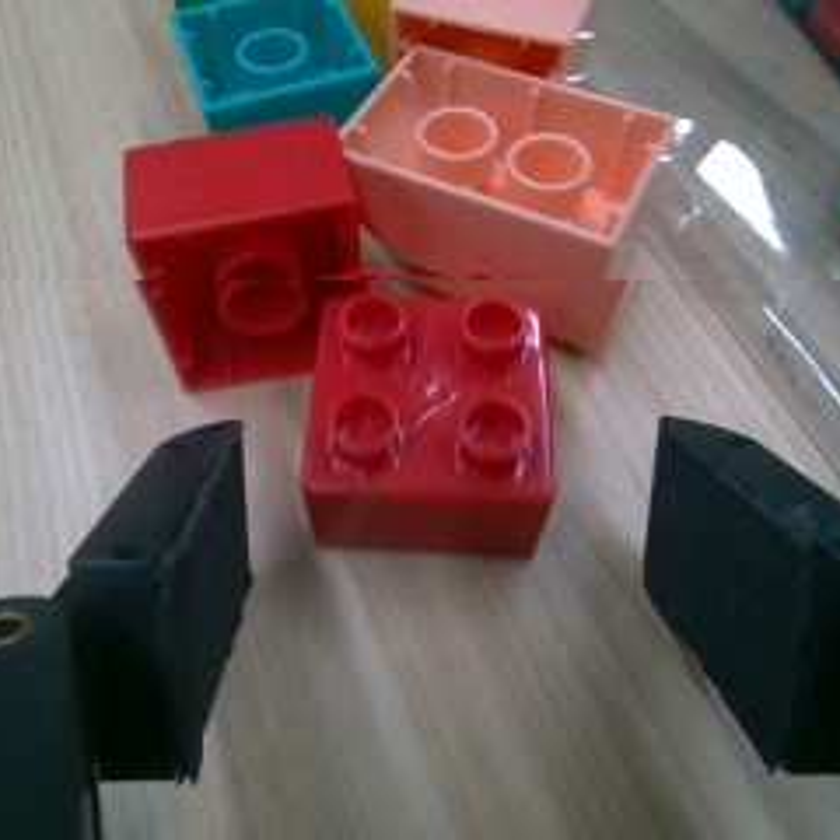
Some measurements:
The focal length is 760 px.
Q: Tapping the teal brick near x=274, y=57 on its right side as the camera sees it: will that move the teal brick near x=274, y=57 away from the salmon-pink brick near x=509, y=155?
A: Yes.
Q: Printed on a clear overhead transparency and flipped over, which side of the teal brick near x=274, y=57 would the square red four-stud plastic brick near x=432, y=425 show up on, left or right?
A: Left.
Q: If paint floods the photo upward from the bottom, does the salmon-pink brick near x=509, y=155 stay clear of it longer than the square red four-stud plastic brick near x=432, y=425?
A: Yes.
